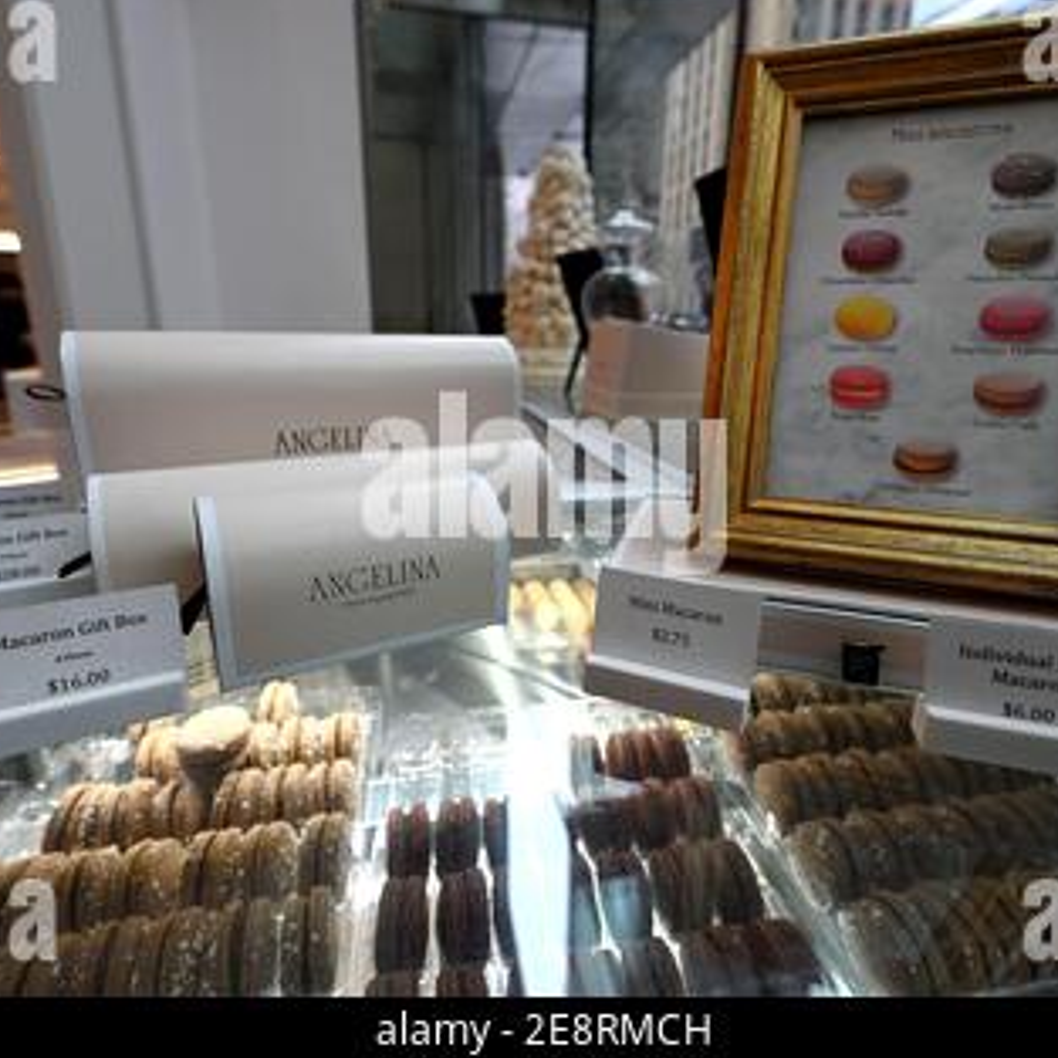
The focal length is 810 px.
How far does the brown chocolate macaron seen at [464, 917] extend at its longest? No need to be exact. 0.04 m
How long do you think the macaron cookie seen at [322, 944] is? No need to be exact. 0.04 m
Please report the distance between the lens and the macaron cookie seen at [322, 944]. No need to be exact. 0.34 m
